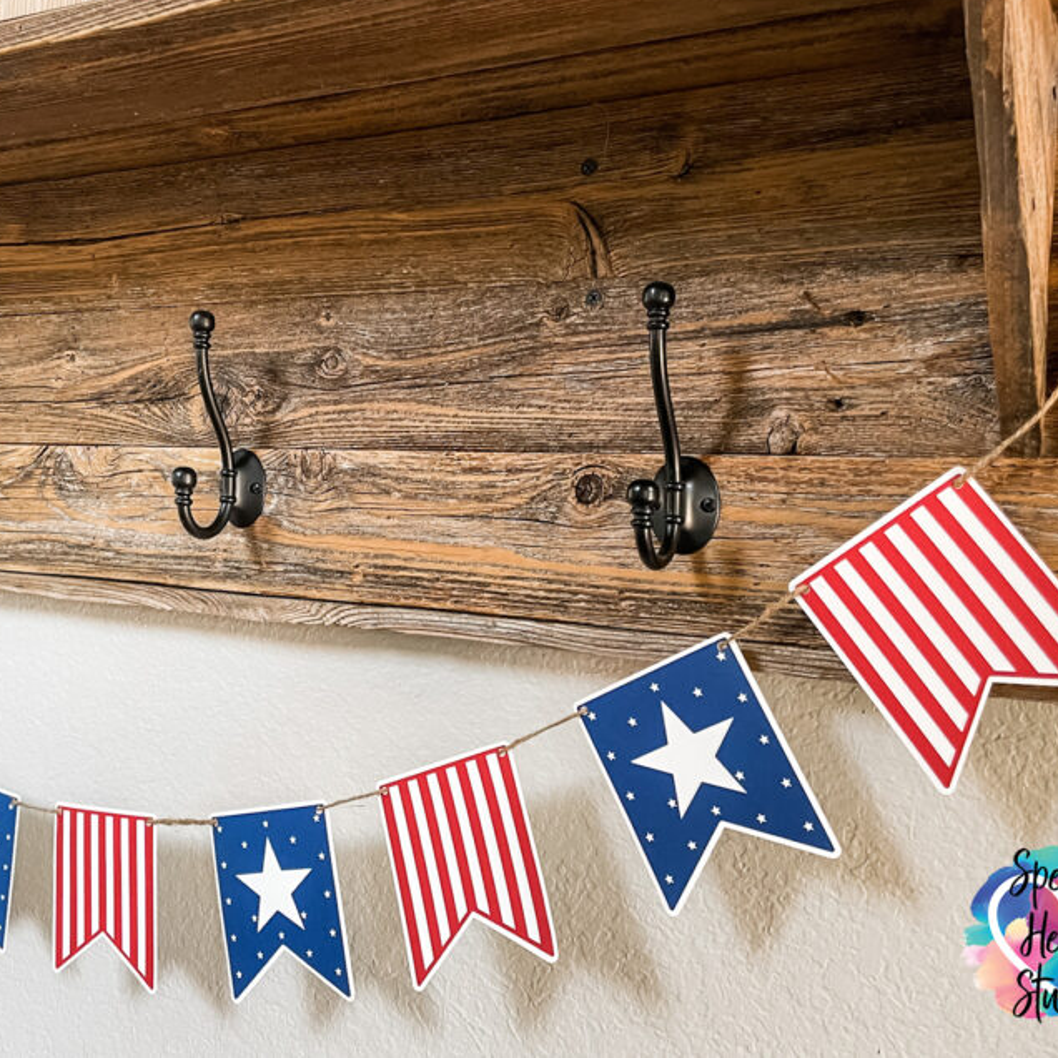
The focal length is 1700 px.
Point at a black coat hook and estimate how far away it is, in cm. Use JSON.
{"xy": [681, 476], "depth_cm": 84.8}
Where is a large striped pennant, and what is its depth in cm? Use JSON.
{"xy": [952, 619], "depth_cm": 77.3}
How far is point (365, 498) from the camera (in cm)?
97.7
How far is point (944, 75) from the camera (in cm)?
80.6
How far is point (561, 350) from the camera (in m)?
0.92
